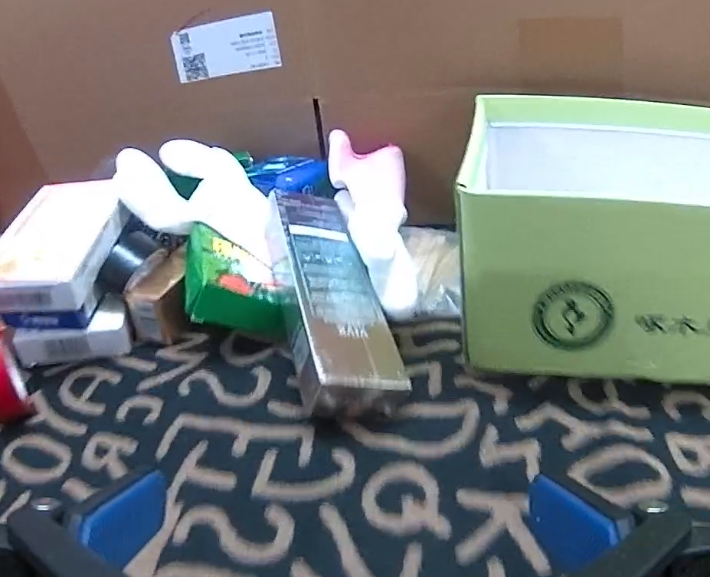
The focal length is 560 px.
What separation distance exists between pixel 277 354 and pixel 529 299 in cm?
12.4

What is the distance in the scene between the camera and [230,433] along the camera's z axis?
232 millimetres

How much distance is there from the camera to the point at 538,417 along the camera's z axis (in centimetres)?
22.2

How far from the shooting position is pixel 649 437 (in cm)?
20.4

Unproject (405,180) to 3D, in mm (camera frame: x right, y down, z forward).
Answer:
(34, -72, 377)

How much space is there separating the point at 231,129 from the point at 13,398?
24.9 cm

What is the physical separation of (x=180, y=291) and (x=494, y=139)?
20.8 centimetres

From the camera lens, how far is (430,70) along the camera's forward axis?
355mm

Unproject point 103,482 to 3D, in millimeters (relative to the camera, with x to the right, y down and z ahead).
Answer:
(-105, 79, 210)

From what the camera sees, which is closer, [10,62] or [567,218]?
[567,218]

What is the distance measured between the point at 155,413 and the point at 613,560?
22.1cm

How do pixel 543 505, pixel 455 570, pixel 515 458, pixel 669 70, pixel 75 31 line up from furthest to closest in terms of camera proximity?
pixel 75 31
pixel 669 70
pixel 515 458
pixel 455 570
pixel 543 505

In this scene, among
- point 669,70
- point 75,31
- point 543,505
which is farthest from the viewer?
point 75,31

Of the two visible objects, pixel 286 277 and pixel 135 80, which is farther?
pixel 135 80

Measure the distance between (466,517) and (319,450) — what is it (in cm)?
6.5

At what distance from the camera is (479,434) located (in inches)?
8.59

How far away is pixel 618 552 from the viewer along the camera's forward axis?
6.9 cm

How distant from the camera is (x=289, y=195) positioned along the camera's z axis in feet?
1.032

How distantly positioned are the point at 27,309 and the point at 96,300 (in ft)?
0.130

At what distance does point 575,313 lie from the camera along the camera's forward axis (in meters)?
0.226

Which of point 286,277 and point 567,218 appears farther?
point 286,277

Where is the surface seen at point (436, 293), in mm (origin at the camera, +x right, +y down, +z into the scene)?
(43, 2, 300)

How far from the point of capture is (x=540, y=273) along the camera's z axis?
0.221 m
